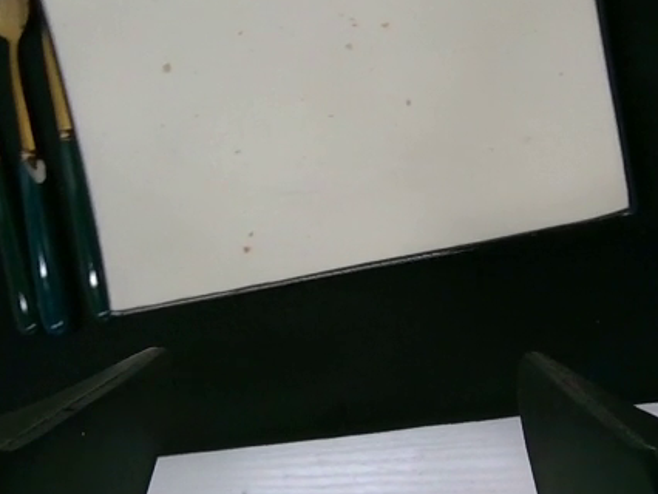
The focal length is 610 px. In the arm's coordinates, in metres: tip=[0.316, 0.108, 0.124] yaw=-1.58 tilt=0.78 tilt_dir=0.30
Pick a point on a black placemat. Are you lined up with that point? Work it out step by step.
Black placemat: pixel (369, 338)
Where the gripper would land if it went straight down: (423, 305)
Error right in the picture ≈ -0.023 m
Error up in the picture ≈ -0.015 m
Picture right, in the arm's axes = (cos(yaw), sin(yaw)) = (cos(-1.58), sin(-1.58)) = (-0.009, -1.000)
Picture up, in the arm's axes = (-sin(yaw), cos(yaw)) = (1.000, -0.009)
Move = error right * picture right + error up * picture up = -0.023 * (-0.009, -1.000) + (-0.015) * (1.000, -0.009) = (-0.015, 0.023) m
Target = tip + move = (0.316, 0.108) + (-0.015, 0.023) = (0.301, 0.131) m
Length of the move = sqrt((-0.015)^2 + 0.023^2) = 0.027 m
Lined up (within 0.02 m)? 0.027 >= 0.02, so no
